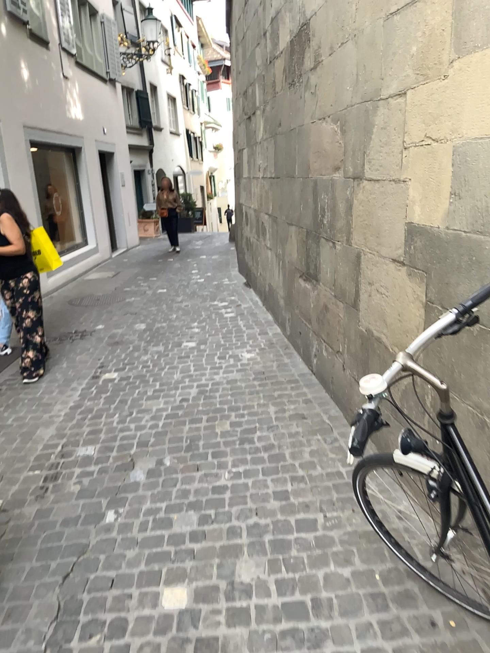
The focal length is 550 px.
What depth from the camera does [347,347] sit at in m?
3.11

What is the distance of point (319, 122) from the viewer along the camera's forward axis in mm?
3314

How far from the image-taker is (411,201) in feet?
7.27

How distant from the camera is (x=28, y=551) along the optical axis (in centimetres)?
236

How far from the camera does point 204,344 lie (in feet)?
15.9

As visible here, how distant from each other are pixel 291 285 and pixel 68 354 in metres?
2.08

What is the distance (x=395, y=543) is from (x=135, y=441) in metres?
1.74

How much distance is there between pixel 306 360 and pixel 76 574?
7.79ft

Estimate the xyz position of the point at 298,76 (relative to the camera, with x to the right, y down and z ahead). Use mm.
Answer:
(380, -1690, 3809)

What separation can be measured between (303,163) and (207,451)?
2.06 meters

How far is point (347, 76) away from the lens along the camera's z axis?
2.81 metres

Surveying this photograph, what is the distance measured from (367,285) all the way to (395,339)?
16.9 inches

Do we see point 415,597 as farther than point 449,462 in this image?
Yes

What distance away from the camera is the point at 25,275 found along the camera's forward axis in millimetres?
4285

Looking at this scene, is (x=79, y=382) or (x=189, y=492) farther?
(x=79, y=382)

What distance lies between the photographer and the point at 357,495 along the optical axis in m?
1.81

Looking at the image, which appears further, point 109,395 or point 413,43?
point 109,395

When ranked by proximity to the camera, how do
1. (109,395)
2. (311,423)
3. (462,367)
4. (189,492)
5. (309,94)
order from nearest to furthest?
1. (462,367)
2. (189,492)
3. (311,423)
4. (309,94)
5. (109,395)

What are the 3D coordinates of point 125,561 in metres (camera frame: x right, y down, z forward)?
(-0.48, 0.98, 2.22)

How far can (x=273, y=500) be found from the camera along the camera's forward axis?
2514 millimetres

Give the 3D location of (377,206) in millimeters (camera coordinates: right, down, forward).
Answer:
(624, -526, 2553)

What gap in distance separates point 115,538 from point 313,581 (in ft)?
2.91

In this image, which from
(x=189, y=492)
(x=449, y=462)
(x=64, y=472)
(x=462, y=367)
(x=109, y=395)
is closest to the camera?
(x=449, y=462)
